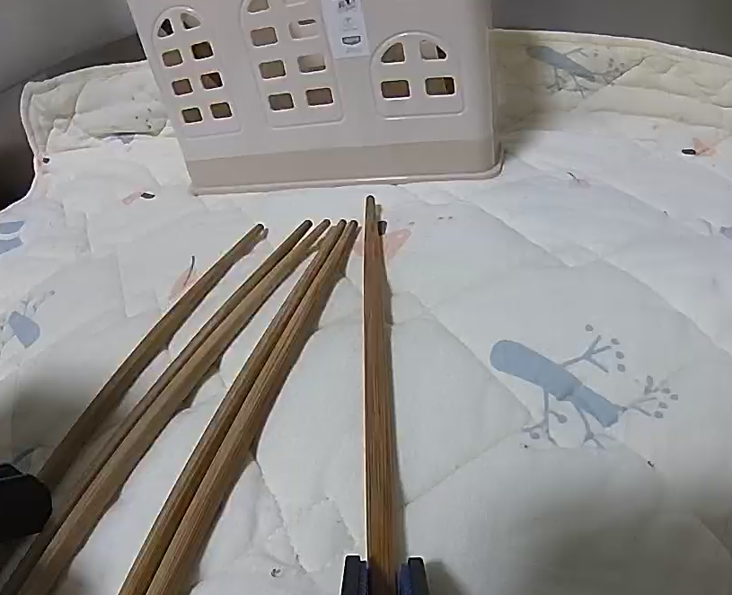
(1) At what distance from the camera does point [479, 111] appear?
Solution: Approximately 10.7 in.
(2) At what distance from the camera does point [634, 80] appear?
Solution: Approximately 12.6 in.
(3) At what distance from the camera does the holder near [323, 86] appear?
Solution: Approximately 10.8 in.
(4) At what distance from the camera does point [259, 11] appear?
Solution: Approximately 10.0 in.
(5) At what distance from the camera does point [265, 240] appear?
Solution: Approximately 10.6 in.
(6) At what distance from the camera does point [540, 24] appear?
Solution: Approximately 13.0 in.
